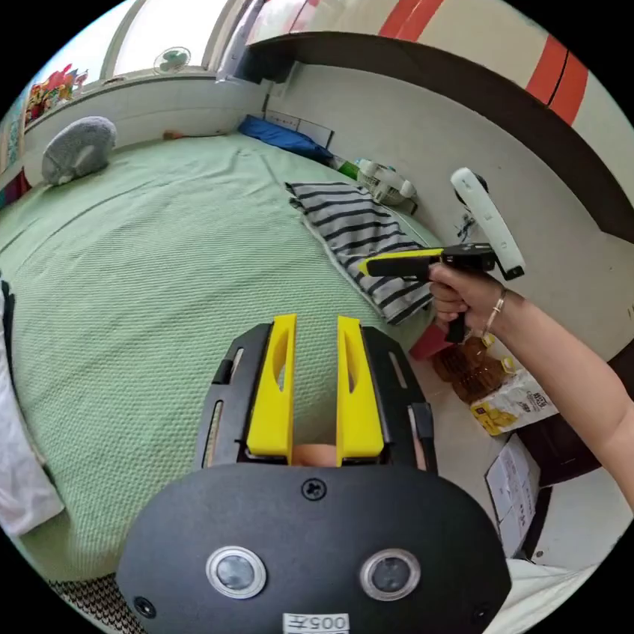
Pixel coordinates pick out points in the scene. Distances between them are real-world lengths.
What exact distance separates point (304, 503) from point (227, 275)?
0.397 meters

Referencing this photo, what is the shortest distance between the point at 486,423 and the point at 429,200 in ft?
4.972

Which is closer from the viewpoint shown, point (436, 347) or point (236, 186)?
point (236, 186)

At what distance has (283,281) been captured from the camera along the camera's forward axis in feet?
1.350

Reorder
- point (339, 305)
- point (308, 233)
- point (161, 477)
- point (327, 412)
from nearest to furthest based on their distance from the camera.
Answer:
point (161, 477), point (327, 412), point (339, 305), point (308, 233)

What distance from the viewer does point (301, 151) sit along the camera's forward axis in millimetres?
1104

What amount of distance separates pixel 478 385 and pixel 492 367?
15.3cm

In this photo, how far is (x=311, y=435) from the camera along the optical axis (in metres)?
0.291

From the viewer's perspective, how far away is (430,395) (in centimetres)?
111.6

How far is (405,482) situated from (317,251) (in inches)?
19.90

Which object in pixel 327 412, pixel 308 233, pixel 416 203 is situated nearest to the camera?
pixel 327 412

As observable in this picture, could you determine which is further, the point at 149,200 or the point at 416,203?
the point at 416,203

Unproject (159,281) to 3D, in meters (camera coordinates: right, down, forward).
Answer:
(-0.292, -0.069, 0.324)

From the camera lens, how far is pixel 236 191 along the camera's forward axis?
22.91 inches

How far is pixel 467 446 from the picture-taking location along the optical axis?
976mm

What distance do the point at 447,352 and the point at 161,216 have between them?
1514 millimetres

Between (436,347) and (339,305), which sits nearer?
(339,305)

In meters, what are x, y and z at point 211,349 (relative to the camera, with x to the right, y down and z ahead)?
(-0.161, 0.047, 0.293)

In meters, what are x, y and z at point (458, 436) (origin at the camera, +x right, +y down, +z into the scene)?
(0.900, 0.743, 1.003)

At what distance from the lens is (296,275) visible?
0.433 metres

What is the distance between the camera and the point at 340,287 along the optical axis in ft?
1.499

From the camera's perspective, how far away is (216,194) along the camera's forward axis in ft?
1.804

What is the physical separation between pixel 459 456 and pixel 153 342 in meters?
1.539
